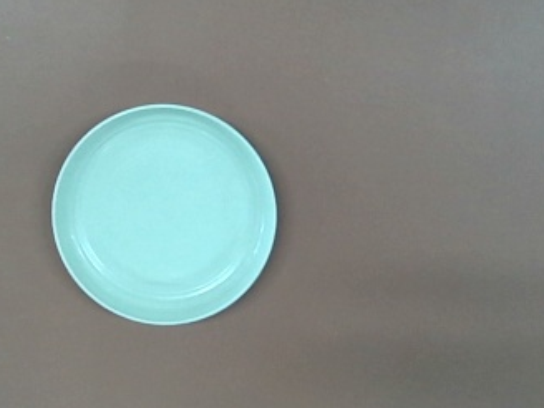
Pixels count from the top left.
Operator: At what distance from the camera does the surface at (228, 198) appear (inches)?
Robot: around 23in
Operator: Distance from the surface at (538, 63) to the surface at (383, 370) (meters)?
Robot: around 0.31m
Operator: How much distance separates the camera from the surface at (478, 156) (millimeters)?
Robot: around 599mm
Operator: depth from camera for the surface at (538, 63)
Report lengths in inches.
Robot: around 23in
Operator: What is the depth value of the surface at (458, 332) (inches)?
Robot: around 25in
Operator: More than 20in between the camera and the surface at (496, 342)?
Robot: yes
